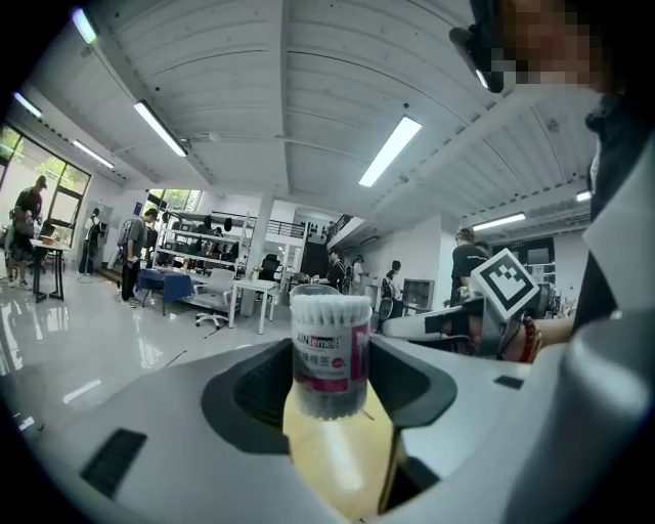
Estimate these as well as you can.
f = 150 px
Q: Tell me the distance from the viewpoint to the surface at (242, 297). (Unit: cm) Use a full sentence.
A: Looking through the camera, the surface at (242, 297) is about 287.4 cm away.
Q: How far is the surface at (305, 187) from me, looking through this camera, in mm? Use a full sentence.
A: Along the camera's viewing axis, the surface at (305, 187) is 3168 mm out.
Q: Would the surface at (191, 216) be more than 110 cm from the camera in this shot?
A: Yep
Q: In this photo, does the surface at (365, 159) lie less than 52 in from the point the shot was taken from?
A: Nope
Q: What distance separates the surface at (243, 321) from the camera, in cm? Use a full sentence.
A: The surface at (243, 321) sits 250.3 cm from the camera.
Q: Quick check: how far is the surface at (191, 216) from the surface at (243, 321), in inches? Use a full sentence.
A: The actual distance between the surface at (191, 216) and the surface at (243, 321) is close to 92.6 in.
